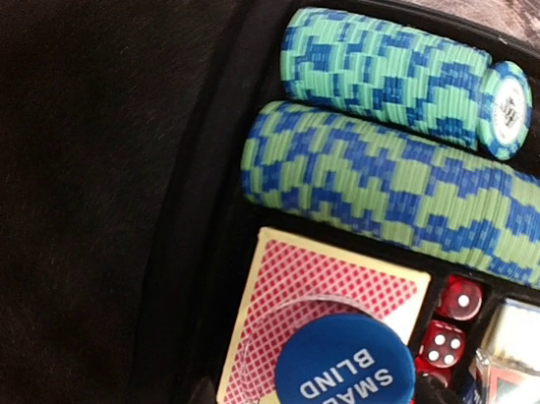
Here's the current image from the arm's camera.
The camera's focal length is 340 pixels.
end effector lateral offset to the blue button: Right by 1.0 centimetres.
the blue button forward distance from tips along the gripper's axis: 1.3 centimetres.
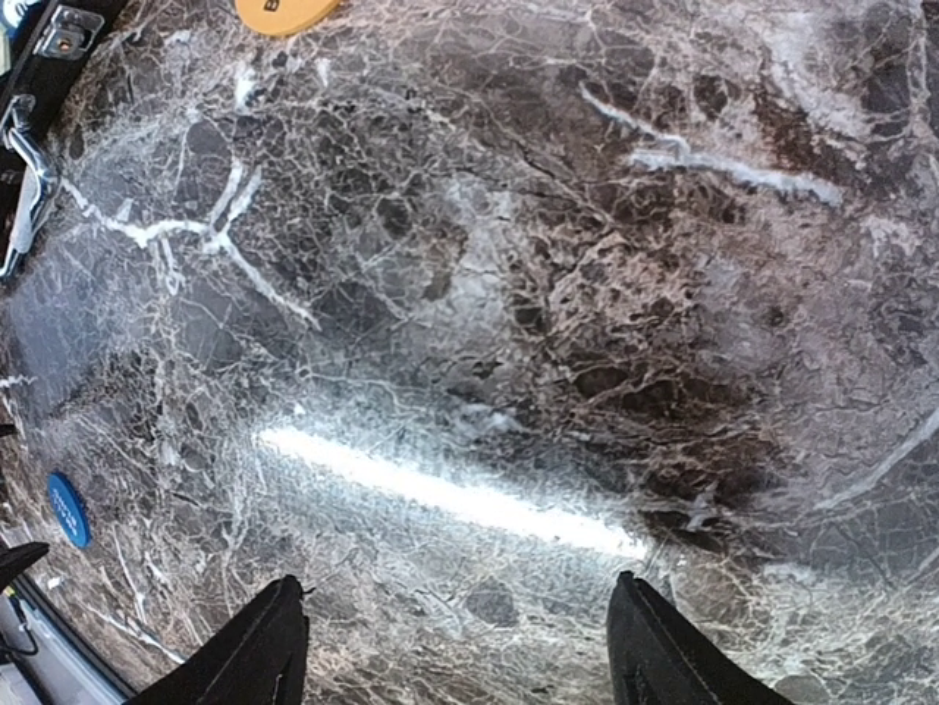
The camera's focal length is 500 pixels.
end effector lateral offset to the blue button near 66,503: Left by 23.4 centimetres.
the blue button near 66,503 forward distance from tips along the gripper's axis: 10.6 centimetres.
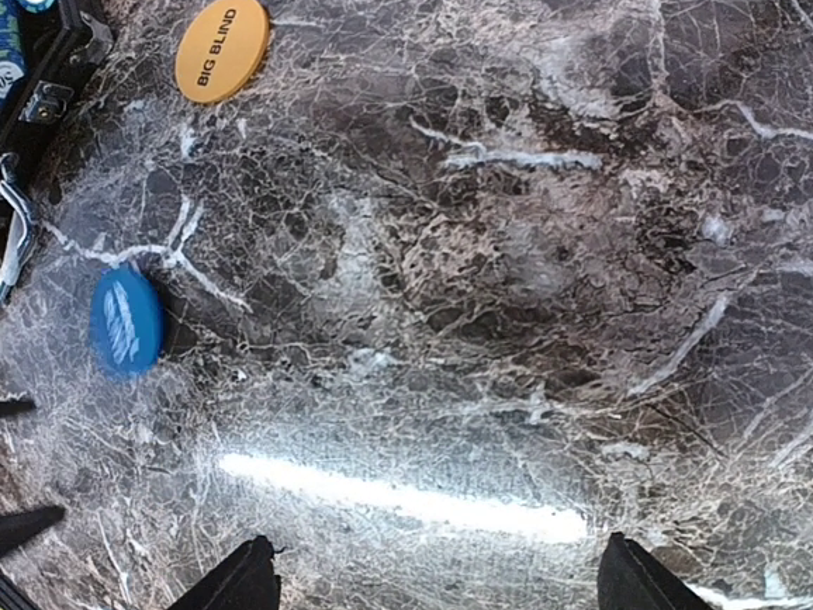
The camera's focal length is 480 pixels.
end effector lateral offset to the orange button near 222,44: Left by 8.7 centimetres.
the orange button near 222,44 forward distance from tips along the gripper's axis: 12.9 centimetres.
